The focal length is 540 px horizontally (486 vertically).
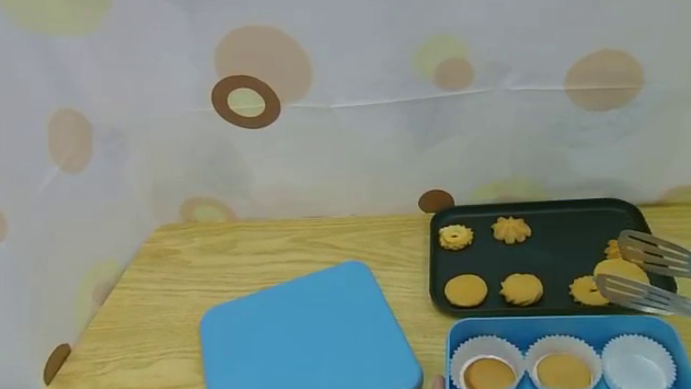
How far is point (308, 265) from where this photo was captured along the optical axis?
2.084 feet

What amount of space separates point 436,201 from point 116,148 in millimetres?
381

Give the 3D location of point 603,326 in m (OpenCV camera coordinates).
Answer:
(0.225, 0.128, 0.462)

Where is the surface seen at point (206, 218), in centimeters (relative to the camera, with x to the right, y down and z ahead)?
(-17.7, 3.4, 72.7)

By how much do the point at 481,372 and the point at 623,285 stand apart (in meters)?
0.15

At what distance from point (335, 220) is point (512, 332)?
29.1 centimetres

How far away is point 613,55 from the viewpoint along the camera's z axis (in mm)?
493

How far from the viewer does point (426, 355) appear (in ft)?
1.68

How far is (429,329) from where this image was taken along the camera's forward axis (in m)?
0.54

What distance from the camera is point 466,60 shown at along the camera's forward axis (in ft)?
1.72

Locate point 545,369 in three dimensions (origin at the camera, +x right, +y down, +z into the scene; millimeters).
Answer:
(169, 163, 454)

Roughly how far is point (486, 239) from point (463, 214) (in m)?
0.05

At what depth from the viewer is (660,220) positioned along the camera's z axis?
1.863 feet

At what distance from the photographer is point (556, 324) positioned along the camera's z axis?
18.38 inches

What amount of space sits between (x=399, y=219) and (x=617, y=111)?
0.935 ft

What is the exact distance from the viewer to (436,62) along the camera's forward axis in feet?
1.74

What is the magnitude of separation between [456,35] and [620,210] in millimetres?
294

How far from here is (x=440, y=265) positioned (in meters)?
0.59
